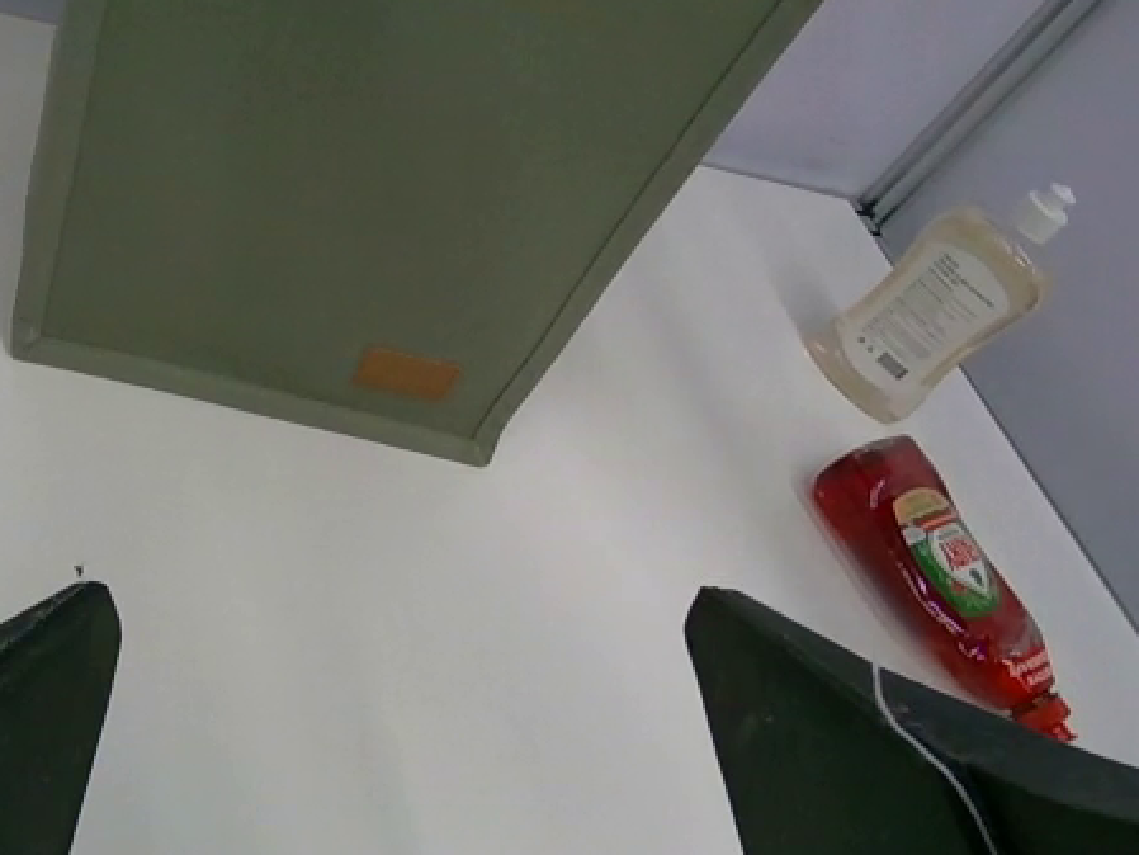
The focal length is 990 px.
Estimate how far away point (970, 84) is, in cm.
90.3
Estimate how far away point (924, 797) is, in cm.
8.4
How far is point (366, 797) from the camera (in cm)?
40.1
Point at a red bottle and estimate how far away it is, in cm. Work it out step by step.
Position in the image: (884, 498)
Edges: (911, 629), (995, 572)
Span in pixels = √((995 − 911)² + (629 − 572)²) = 102 px
Real span ≈ 6.4 cm
Distance from the camera = focal length × real span / span in pixels = 990 × 6.4 / 102 = 62.1 cm
